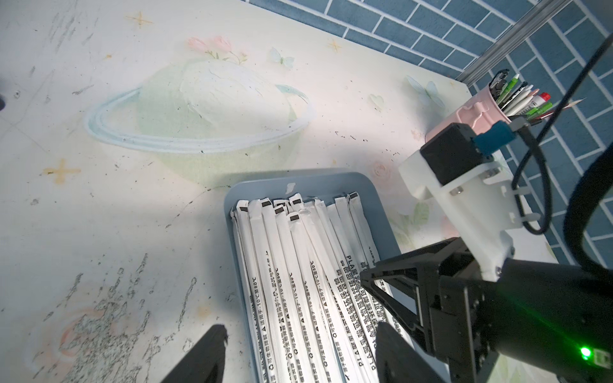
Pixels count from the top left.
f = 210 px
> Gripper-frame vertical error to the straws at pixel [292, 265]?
down: 67 millimetres
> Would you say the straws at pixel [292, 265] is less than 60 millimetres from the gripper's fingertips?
nope
